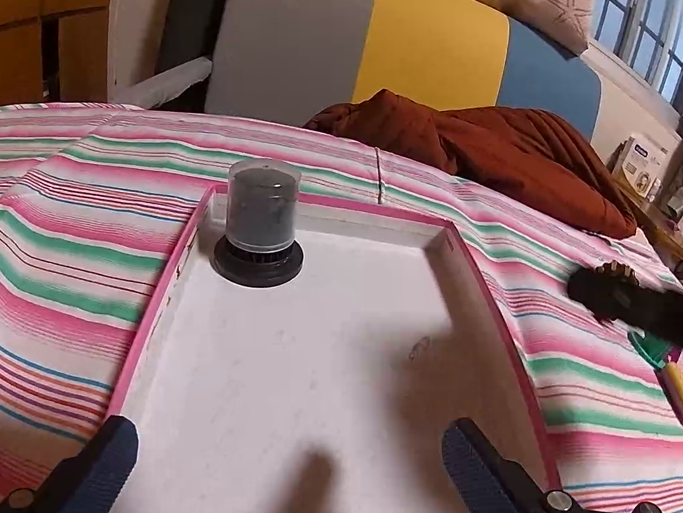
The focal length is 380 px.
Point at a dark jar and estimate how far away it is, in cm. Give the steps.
Location: (260, 230)
Edge pixels: (250, 287), (278, 162)
Size in the image = √((278 - 250)² + (287 - 162)²) = 128 px
Physical size ≈ 7.8 cm
Depth = focal length · physical size / size in the image = 380 · 7.8 / 128 = 23.2 cm
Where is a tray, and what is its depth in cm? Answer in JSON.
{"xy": [489, 312], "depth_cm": 20.5}
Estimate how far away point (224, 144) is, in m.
0.380
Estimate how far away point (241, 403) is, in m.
0.171
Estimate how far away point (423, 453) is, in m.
0.163
